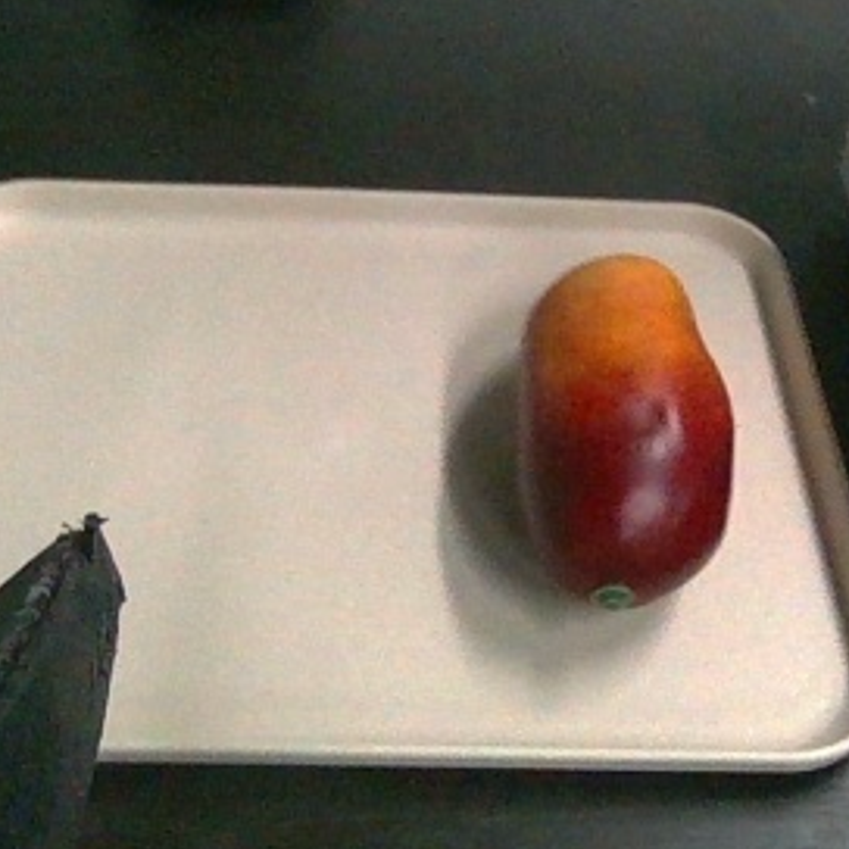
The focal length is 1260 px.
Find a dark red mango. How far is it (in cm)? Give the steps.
Position in the image: (625, 429)
Opposite edges: (522, 429), (735, 429)
Apparent span = 735 − 522 = 213 px
Real span ≈ 5.6 cm
Distance from the camera = focal length × real span ÷ apparent span = 1260 × 5.6 ÷ 213 = 33.1 cm
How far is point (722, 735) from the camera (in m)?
0.315
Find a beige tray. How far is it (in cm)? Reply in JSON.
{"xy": [113, 463], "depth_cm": 37.1}
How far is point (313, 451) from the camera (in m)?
0.379
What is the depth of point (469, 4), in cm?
59.2
